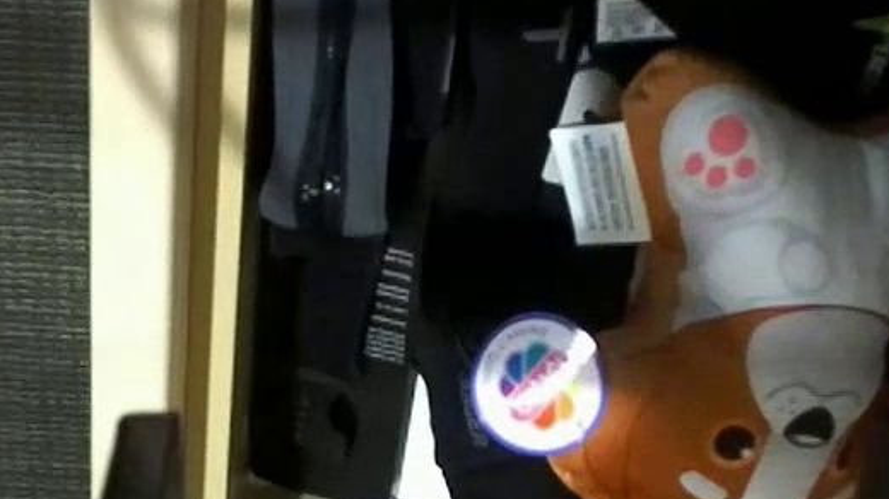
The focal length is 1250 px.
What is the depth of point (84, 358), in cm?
107.0
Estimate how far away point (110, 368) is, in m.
0.295
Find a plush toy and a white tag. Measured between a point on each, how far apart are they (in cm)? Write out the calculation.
Plush toy: at (806, 216), depth ≈ 30.2 cm
White tag: at (594, 156), depth ≈ 32.9 cm
Offset in the image plane ≈ 4.8 cm
Depth offset = 32.9 − 30.2 = 2.7 cm
Straight-line distance = √(offset in the image plane² + depth offset²) = √(4.8² + 2.7²) = 5.5 cm
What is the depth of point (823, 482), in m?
0.320
